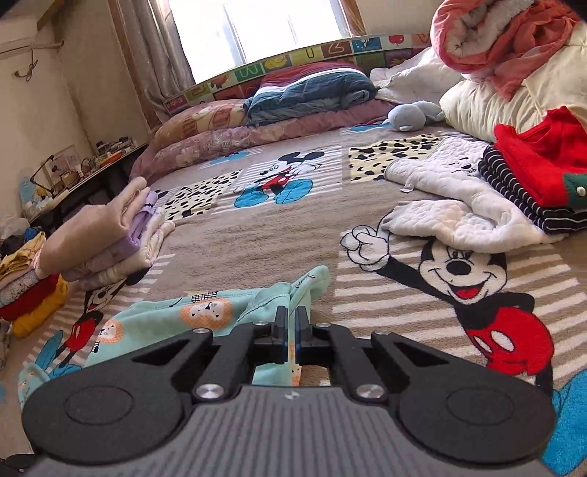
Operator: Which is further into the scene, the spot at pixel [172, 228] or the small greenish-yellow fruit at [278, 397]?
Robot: No small greenish-yellow fruit in this image
